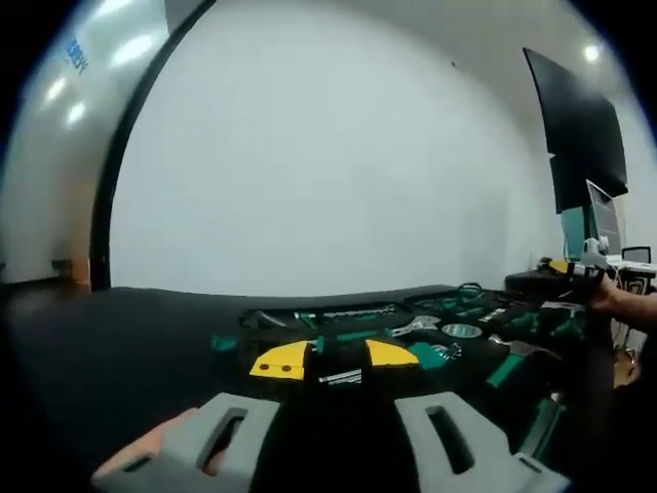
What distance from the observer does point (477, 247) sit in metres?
0.921

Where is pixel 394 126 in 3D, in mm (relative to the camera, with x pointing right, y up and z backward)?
(244, 470, -740)

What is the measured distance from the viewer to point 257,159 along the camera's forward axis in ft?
1.873

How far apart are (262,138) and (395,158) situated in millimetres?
474

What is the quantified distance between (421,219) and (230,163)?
2.246 feet

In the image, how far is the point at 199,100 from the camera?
48.9 centimetres

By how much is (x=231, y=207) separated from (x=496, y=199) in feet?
4.437

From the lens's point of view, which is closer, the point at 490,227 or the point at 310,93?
the point at 310,93

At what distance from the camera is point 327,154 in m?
0.647

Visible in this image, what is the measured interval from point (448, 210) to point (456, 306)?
61.2 cm

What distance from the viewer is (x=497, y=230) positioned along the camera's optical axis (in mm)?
1008

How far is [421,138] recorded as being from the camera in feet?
2.588

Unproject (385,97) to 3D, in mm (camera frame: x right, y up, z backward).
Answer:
(218, 619, -730)

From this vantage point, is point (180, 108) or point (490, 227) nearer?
point (180, 108)

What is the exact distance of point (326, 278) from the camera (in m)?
0.647

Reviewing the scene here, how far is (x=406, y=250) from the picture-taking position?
29.53 inches

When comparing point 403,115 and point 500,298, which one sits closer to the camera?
point 500,298

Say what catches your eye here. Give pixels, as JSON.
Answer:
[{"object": "black table", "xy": [124, 339]}]
